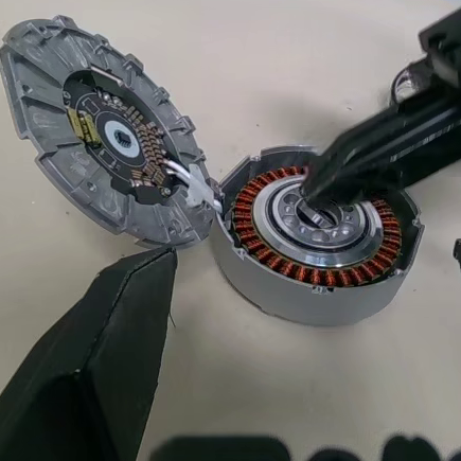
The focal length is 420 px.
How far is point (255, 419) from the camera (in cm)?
12.9
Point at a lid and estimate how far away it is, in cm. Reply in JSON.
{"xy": [119, 151], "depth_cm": 12.6}
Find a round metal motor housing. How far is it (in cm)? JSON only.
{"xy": [284, 297], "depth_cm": 14.1}
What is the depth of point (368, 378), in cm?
14.6
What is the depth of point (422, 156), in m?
0.144
